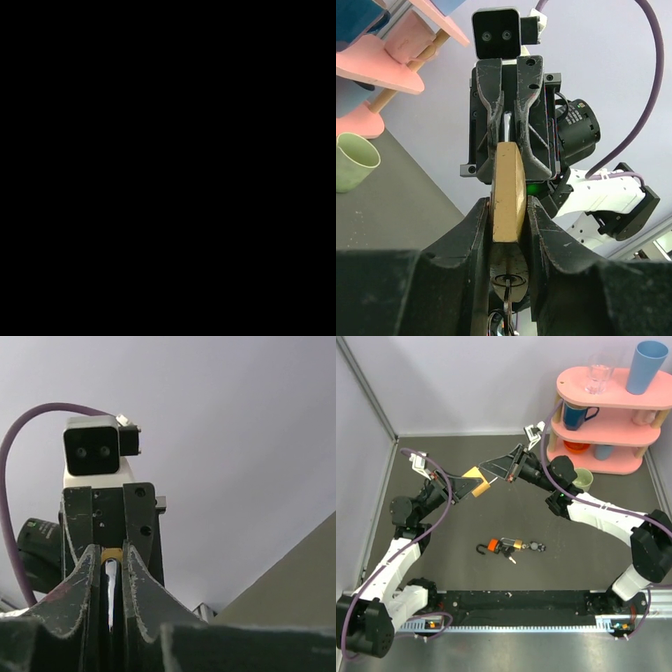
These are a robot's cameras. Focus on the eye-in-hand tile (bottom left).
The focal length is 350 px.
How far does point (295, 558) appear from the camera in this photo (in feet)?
2.124

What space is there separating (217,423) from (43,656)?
623 millimetres

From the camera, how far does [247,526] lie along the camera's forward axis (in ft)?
2.314

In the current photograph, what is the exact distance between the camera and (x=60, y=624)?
0.225 ft

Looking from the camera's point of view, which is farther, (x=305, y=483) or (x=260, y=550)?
(x=260, y=550)

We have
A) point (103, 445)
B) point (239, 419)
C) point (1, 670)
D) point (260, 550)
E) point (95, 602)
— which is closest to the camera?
point (1, 670)

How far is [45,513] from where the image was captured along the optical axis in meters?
0.677

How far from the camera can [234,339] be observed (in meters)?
0.577

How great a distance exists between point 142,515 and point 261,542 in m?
0.534

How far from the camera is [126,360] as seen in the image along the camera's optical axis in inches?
22.76

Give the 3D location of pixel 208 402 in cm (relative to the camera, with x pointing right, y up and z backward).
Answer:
(6.9, 17.6, -61.2)

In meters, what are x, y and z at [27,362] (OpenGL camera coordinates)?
(-0.242, 0.246, -0.569)

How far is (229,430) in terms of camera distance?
2.077 ft

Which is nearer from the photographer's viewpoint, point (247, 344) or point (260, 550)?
point (247, 344)

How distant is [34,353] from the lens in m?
0.564

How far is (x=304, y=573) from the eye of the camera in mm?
607

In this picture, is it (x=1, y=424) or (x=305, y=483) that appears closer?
(x=1, y=424)

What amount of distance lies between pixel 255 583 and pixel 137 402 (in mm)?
409

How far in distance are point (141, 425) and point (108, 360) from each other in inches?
4.86

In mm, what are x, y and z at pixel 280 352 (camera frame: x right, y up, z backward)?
(181, 248, -589)

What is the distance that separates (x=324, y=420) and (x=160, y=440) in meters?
0.284

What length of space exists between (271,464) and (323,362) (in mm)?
183

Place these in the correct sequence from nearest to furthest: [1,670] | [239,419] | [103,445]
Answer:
[1,670], [103,445], [239,419]
